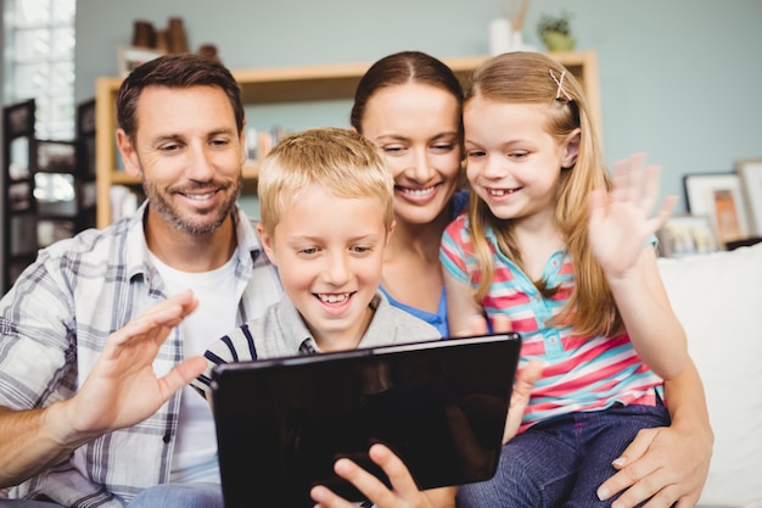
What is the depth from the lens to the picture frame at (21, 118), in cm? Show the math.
Edge pixels: (28, 99), (28, 136)
Real size parallel to the image plane ~ 22.9 cm
Apparent size = 136 - 99 = 37 px
Focal length ~ 680 px
Distance = focal length * real size / apparent size = 680 * 22.9 / 37 = 420.9 cm
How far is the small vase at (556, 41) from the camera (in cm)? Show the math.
Edge pixels: (542, 39), (575, 45)
Real size parallel to the image plane ~ 16.4 cm
Apparent size = sqrt((575 - 542)**2 + (45 - 39)**2) = 34 px
Distance = focal length * real size / apparent size = 680 * 16.4 / 34 = 328.0 cm
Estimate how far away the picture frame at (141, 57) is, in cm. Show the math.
Edge pixels: (119, 76), (162, 51)
Real size parallel to the image plane ~ 25.2 cm
Apparent size = sqrt((162 - 119)**2 + (76 - 51)**2) = 50 px
Distance = focal length * real size / apparent size = 680 * 25.2 / 50 = 342.7 cm
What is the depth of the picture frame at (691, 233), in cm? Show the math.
Edge pixels: (657, 235), (715, 235)
Real size parallel to the image plane ~ 27.5 cm
Apparent size = 715 - 657 = 58 px
Distance = focal length * real size / apparent size = 680 * 27.5 / 58 = 322.4 cm
